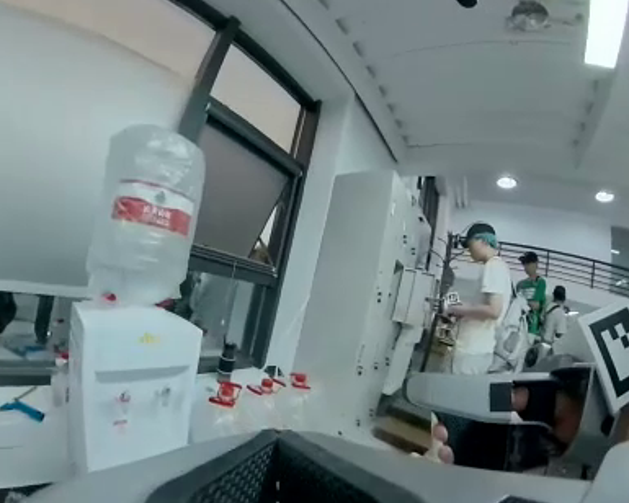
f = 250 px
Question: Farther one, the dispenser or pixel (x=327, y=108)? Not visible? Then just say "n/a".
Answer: Pixel (x=327, y=108).

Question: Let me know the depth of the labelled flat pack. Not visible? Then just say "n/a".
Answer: n/a

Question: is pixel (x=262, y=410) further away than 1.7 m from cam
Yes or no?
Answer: No.

